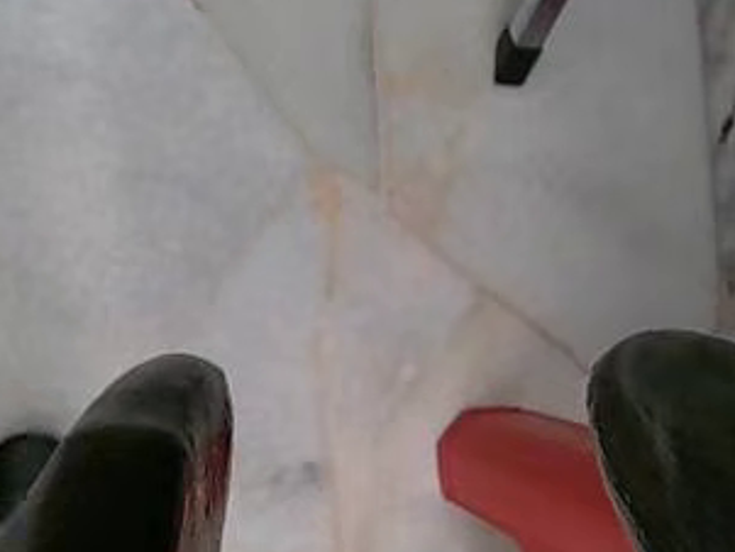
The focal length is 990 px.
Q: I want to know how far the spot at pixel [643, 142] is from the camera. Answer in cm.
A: 73.4 centimetres
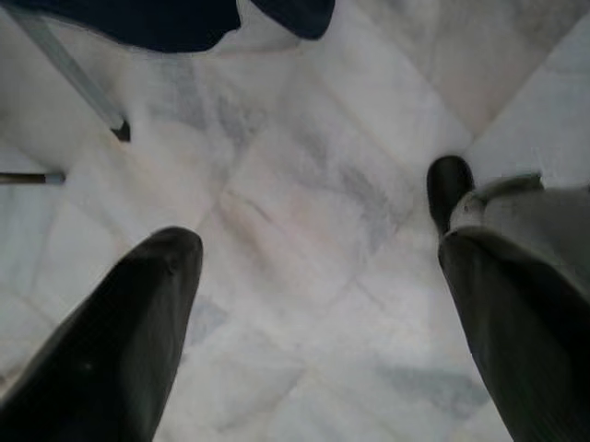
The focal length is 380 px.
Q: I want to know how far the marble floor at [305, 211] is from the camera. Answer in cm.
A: 64.3 centimetres
